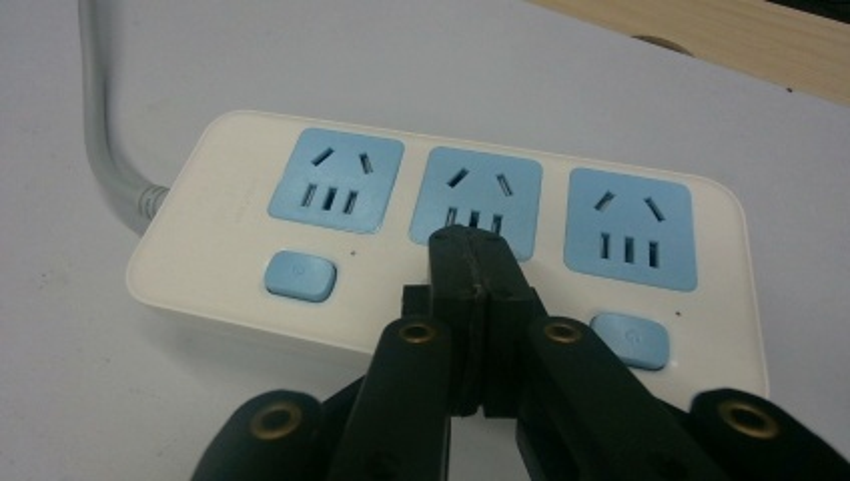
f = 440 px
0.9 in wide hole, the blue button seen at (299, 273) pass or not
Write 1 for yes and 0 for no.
1

